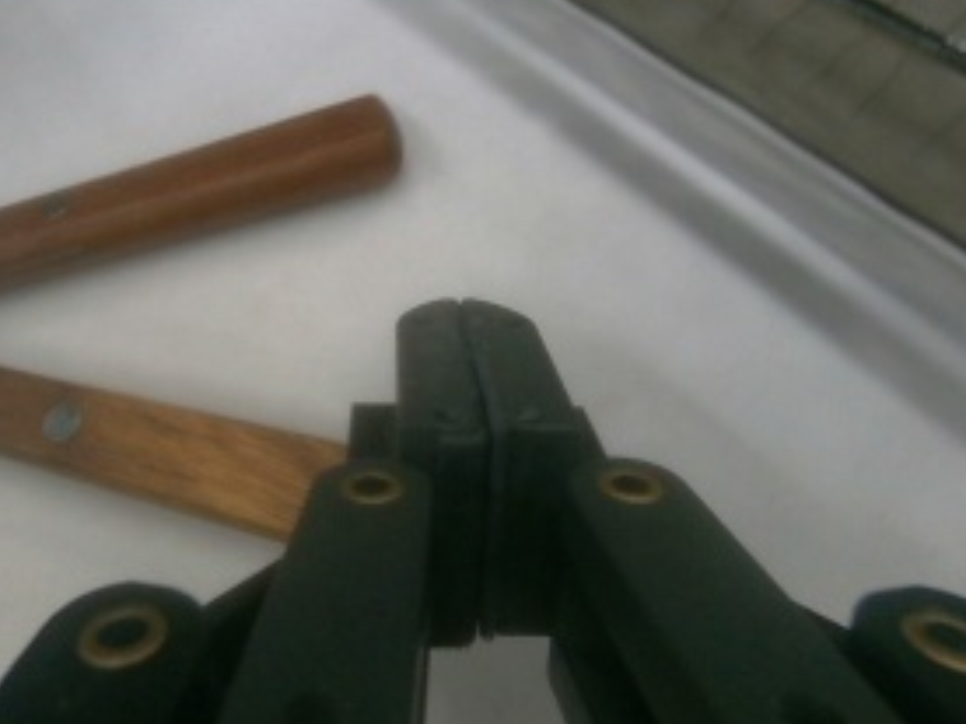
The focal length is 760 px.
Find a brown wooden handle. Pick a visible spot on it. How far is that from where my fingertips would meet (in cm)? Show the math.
Where the fingertips would meet: at (451, 356), depth ~ 11.2 cm
Brown wooden handle: at (323, 155), depth ~ 13.0 cm
Forward = object depth - fingertip depth = 13.0 - 11.2 = 1.8 cm
Right of the fingertips ~ -2.0 cm
Down from the fingertips ~ -3.3 cm
Distance = sqrt(forward**2 + right**2 + down**2) = sqrt(1.8**2 + (-2.0)**2 + (-3.3)**2) = 4.3 cm
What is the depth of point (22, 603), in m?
0.119
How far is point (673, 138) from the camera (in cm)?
13.1
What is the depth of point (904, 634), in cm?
5.4
